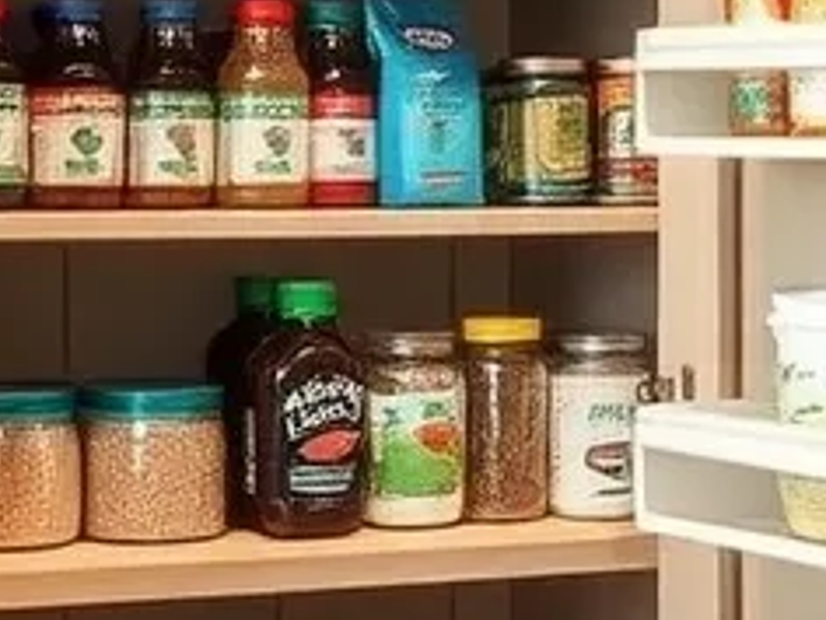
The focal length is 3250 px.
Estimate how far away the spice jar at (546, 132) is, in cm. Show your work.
Endpoints: (539, 58), (539, 208)
True size ~ 11.0 cm
Size in pixels = 208 - 58 = 150 px
Depth = focal length * true size / size in pixels = 3250 * 11.0 / 150 = 238.3 cm
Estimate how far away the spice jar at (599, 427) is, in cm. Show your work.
Endpoints: (599, 333), (599, 521)
True size ~ 13.9 cm
Size in pixels = 521 - 333 = 188 px
Depth = focal length * true size / size in pixels = 3250 * 13.9 / 188 = 240.3 cm
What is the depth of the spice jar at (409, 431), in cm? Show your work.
Endpoints: (415, 333), (415, 529)
True size ~ 14.1 cm
Size in pixels = 529 - 333 = 196 px
Depth = focal length * true size / size in pixels = 3250 * 14.1 / 196 = 233.8 cm
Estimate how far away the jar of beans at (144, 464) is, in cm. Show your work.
Endpoints: (153, 384), (153, 545)
True size ~ 11.2 cm
Size in pixels = 545 - 384 = 161 px
Depth = focal length * true size / size in pixels = 3250 * 11.2 / 161 = 226.1 cm
